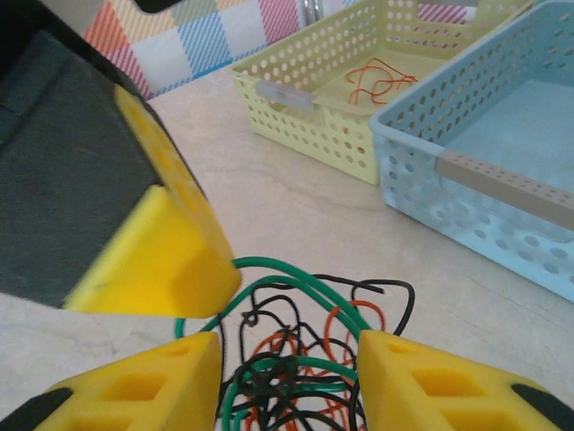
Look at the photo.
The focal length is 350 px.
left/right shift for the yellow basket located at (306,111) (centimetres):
right 1.9
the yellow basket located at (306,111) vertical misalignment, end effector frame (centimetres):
up 1.7
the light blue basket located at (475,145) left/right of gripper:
right
